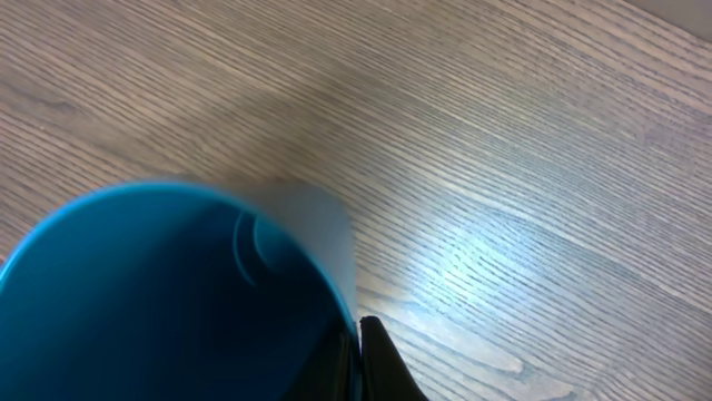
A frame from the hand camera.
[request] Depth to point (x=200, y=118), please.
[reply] 259 millimetres
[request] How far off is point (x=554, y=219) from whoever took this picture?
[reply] 247 millimetres
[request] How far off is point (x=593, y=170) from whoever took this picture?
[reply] 247 millimetres
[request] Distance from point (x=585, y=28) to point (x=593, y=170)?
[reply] 101 millimetres
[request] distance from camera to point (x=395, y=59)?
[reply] 256 millimetres
